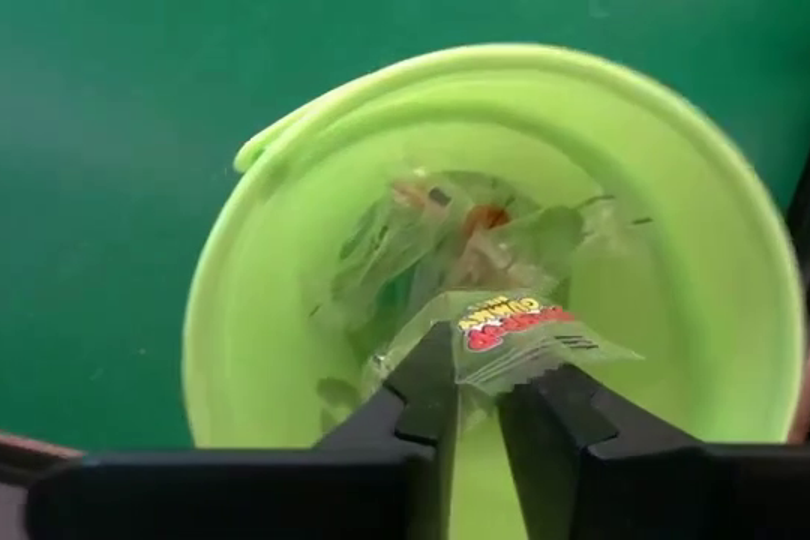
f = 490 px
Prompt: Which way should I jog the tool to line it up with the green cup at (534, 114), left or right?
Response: Right

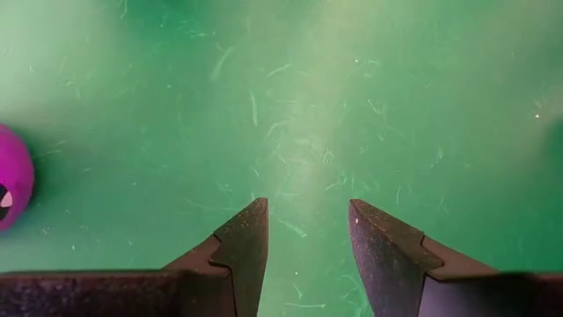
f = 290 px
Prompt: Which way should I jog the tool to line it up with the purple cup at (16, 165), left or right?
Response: Left

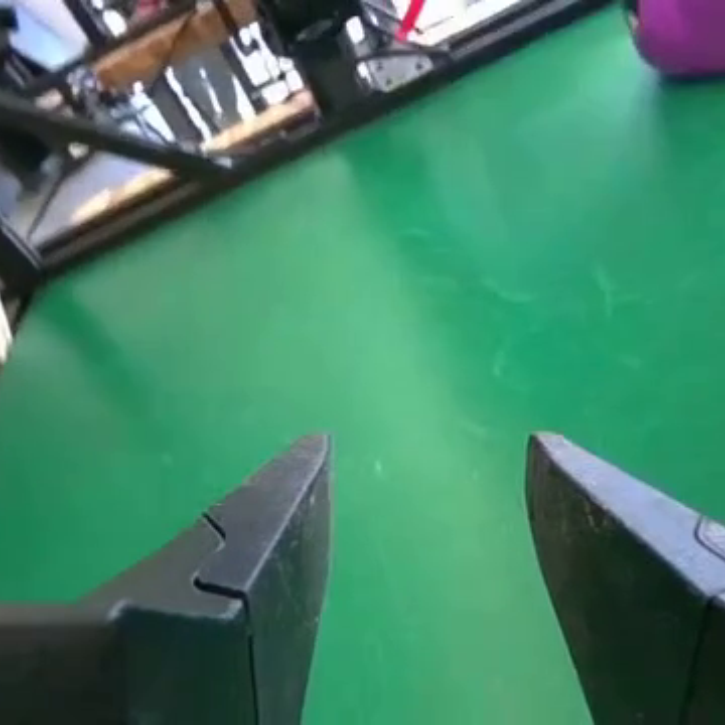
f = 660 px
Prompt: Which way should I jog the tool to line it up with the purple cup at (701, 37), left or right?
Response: Right

